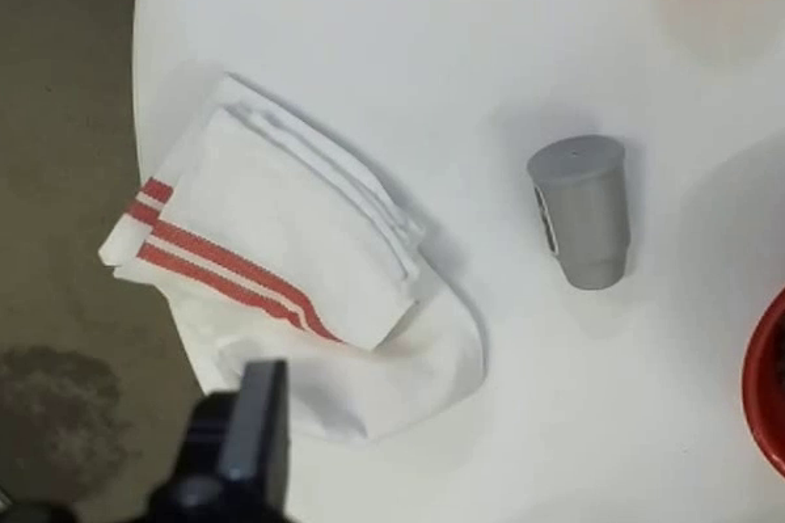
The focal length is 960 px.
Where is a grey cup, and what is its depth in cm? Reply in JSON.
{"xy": [585, 211], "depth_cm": 45.2}
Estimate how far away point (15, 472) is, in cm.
182.9
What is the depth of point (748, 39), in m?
0.451
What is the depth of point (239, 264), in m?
0.519
